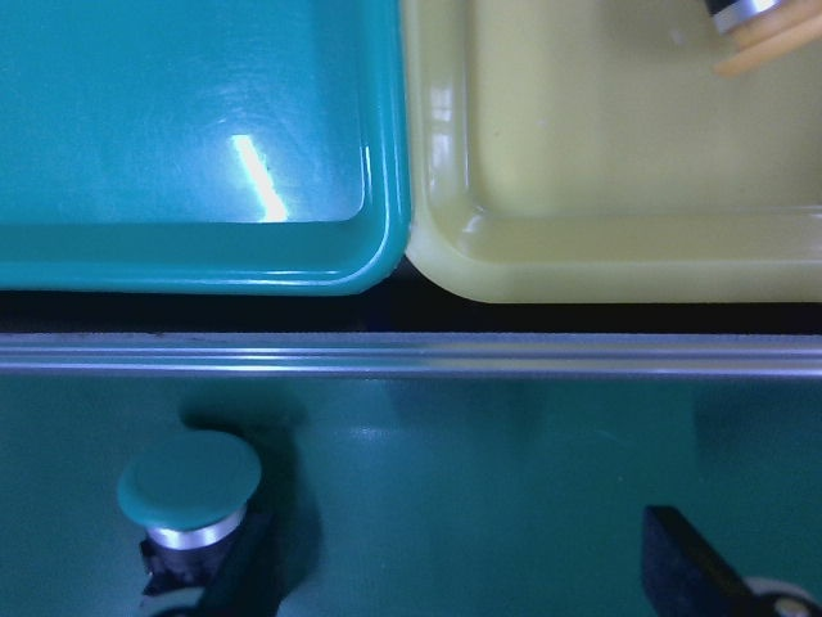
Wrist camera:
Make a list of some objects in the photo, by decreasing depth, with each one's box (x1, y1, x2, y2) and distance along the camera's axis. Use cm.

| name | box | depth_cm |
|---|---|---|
| blue plastic tray | [0, 0, 408, 294] | 22.5 |
| beige plastic tray | [403, 0, 822, 302] | 20.6 |
| blue plastic tray | [0, 333, 822, 617] | 18.3 |

